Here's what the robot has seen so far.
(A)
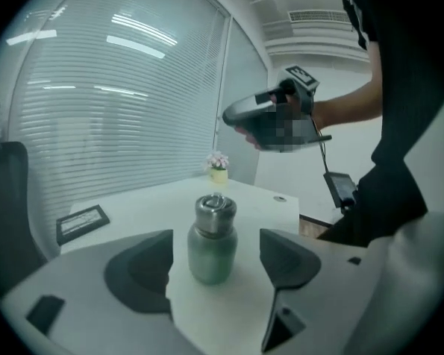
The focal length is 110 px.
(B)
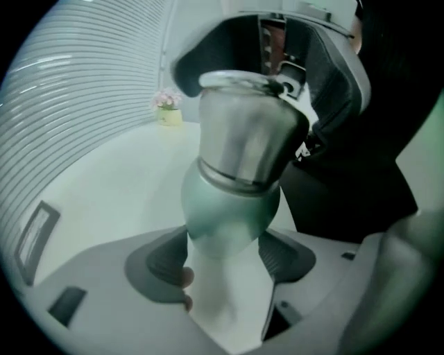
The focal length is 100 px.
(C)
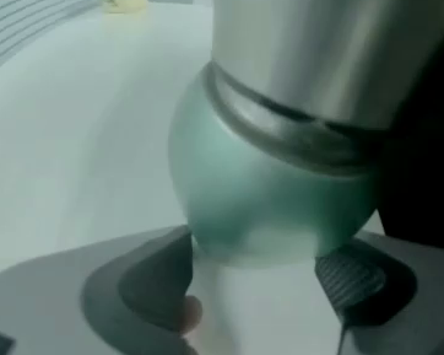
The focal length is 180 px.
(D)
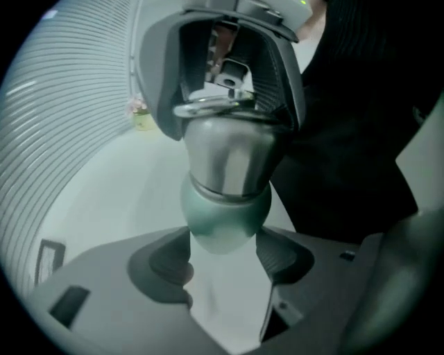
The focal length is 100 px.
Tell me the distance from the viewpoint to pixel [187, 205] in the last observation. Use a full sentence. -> The photo places pixel [187, 205] in the last observation at a depth of 0.066 meters.
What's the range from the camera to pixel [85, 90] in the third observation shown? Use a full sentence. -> The camera sees pixel [85, 90] in the third observation shown at a depth of 0.181 meters.
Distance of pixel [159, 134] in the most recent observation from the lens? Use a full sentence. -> Along the camera's viewing axis, pixel [159, 134] in the most recent observation is 0.375 meters out.
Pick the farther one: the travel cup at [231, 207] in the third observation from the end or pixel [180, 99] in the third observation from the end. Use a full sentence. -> Ranking the travel cup at [231, 207] in the third observation from the end and pixel [180, 99] in the third observation from the end by depth, the farther comes out as pixel [180, 99] in the third observation from the end.
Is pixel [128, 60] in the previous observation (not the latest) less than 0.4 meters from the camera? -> yes
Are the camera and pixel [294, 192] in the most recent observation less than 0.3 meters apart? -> yes
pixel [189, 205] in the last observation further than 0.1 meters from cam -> no
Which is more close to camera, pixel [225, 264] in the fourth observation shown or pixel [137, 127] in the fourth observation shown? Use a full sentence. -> The nearer to the camera, of pixel [225, 264] in the fourth observation shown and pixel [137, 127] in the fourth observation shown, is pixel [225, 264] in the fourth observation shown.
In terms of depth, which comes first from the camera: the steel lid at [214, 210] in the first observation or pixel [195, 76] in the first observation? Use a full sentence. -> Of the steel lid at [214, 210] in the first observation and pixel [195, 76] in the first observation, the lower depth value goes to the steel lid at [214, 210] in the first observation.
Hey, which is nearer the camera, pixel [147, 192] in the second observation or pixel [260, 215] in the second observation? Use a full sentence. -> Between pixel [147, 192] in the second observation and pixel [260, 215] in the second observation, the one that comes first in depth is pixel [260, 215] in the second observation.
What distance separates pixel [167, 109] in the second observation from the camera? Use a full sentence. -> The estimated depth of pixel [167, 109] in the second observation from the camera is 0.390 meters.
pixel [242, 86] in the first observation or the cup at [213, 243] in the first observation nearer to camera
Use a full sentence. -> When pixel [242, 86] in the first observation and the cup at [213, 243] in the first observation are compared by distance to the camera, the closer is the cup at [213, 243] in the first observation.
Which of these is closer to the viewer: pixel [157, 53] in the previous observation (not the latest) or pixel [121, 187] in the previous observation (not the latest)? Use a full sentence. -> Between pixel [157, 53] in the previous observation (not the latest) and pixel [121, 187] in the previous observation (not the latest), the one more in the foreground is pixel [121, 187] in the previous observation (not the latest).
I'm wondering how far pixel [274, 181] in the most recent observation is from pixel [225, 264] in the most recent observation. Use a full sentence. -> In the real scene, pixel [225, 264] in the most recent observation and pixel [274, 181] in the most recent observation are separated by 0.177 meters, point to point.
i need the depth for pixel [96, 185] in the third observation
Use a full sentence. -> The scene depth at pixel [96, 185] in the third observation is 0.131 meters.
